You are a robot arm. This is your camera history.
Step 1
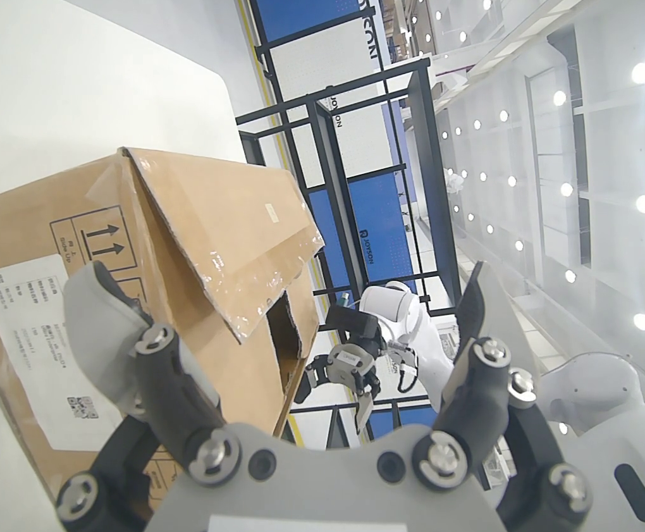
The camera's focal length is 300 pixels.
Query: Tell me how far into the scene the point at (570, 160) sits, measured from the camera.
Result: 410 cm.
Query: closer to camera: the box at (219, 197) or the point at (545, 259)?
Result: The box at (219, 197).
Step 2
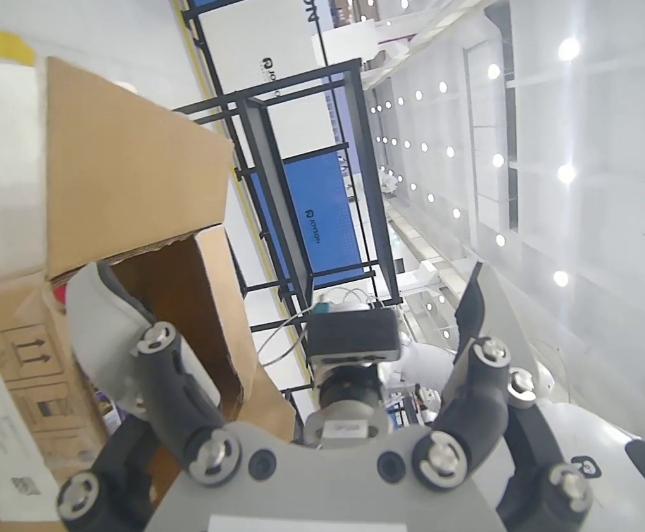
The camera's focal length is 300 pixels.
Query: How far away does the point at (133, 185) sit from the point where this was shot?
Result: 23 cm.
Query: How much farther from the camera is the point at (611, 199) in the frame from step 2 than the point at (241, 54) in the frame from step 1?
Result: 93 cm.
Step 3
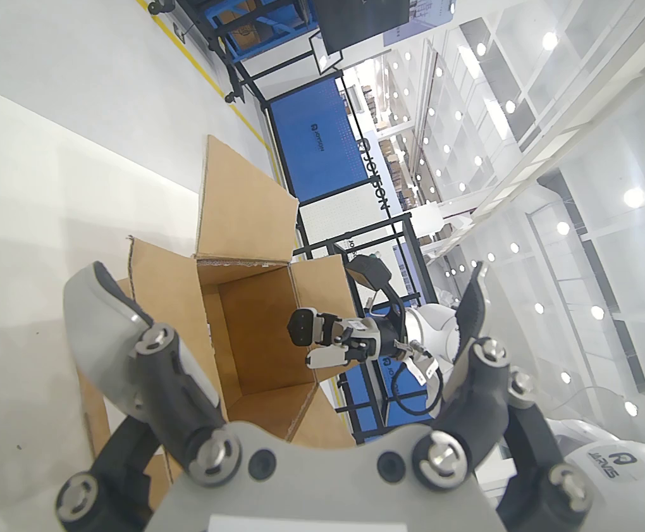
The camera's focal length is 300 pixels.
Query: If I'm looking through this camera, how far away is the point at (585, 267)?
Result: 445 cm.
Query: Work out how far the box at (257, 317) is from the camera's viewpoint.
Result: 53 cm.
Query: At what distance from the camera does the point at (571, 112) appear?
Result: 357 cm.
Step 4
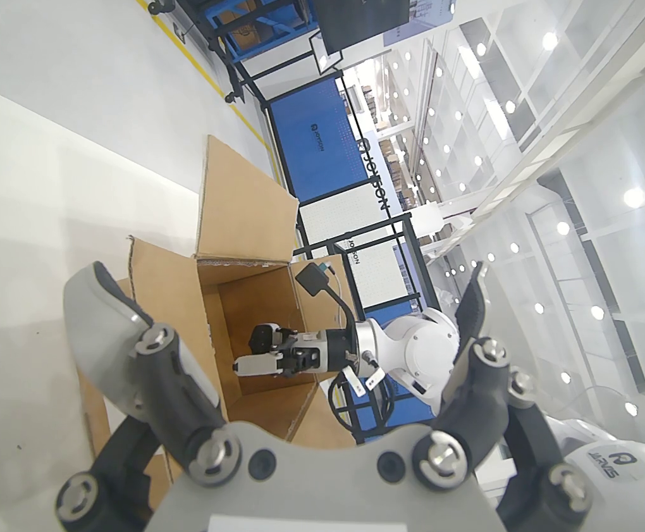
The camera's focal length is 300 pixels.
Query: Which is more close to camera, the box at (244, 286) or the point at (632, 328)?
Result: The box at (244, 286).
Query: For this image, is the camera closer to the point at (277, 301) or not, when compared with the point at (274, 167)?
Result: Yep.
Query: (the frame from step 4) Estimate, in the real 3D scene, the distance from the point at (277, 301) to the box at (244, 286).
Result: 7 cm.
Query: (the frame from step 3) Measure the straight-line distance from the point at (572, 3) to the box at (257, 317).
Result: 547 cm.
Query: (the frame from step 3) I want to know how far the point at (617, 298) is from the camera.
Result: 409 cm.
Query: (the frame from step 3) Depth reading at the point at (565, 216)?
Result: 456 cm.
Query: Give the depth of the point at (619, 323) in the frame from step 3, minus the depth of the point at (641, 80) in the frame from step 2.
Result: 152 cm.
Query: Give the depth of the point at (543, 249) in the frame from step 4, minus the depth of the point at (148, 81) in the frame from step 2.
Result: 307 cm.
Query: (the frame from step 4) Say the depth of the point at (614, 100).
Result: 350 cm.
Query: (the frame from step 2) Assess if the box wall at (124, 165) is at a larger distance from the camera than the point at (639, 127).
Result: Nope.
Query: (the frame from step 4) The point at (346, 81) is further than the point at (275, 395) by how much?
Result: 341 cm.
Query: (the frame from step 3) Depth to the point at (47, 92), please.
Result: 103 cm.
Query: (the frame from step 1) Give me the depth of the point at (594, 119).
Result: 374 cm.
